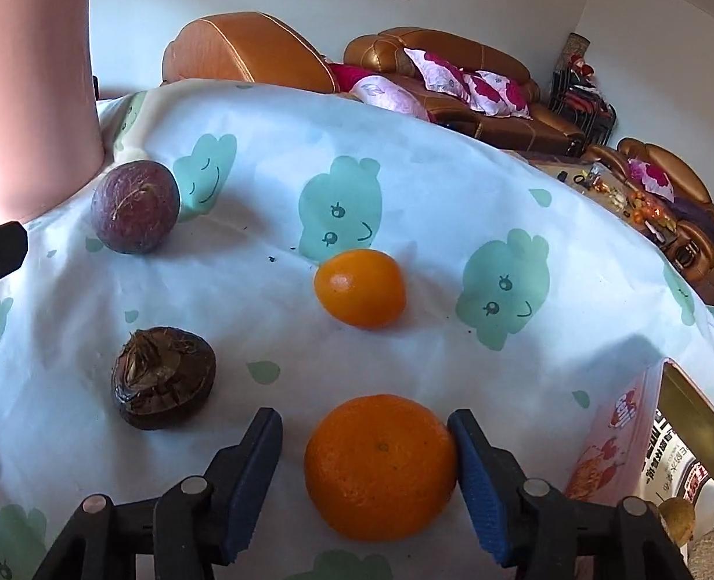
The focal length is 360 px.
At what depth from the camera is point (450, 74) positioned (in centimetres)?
189.6

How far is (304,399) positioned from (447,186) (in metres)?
0.122

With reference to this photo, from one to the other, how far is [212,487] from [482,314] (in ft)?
0.483

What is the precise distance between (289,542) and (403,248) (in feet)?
0.463

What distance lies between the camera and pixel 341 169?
178 mm

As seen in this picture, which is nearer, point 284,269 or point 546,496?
point 546,496

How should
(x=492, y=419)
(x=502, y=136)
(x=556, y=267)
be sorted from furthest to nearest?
(x=502, y=136) → (x=556, y=267) → (x=492, y=419)

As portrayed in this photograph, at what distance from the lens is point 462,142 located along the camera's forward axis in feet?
0.609

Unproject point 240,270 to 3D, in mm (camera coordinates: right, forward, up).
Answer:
(-59, 173, 11)

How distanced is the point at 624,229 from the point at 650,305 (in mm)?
48

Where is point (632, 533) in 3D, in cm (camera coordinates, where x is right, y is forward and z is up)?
(5.9, 4.4, -4.9)

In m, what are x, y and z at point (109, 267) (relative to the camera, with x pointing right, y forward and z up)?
(-0.131, 0.157, 0.015)

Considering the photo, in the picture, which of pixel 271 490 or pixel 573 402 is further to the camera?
pixel 573 402

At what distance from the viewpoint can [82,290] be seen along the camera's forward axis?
141 millimetres

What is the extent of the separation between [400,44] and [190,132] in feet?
7.839

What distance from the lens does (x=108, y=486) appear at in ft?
0.289

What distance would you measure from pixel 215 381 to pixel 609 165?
3.516 meters

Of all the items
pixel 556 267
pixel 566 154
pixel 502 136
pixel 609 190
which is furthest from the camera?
pixel 566 154

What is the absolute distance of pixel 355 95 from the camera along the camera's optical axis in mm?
1102

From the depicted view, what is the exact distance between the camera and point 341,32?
1.983 metres

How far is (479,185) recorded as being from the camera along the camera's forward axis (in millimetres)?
171

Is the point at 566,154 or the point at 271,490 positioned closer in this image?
the point at 271,490

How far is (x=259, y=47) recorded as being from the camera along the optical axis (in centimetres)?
85.5
